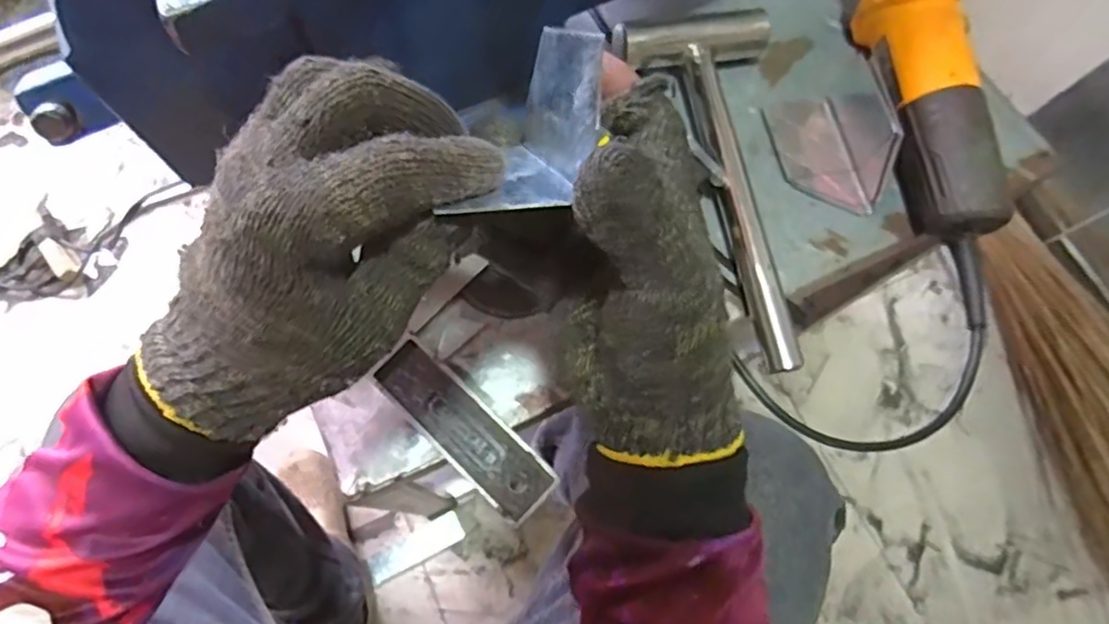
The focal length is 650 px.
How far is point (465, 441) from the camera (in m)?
0.44
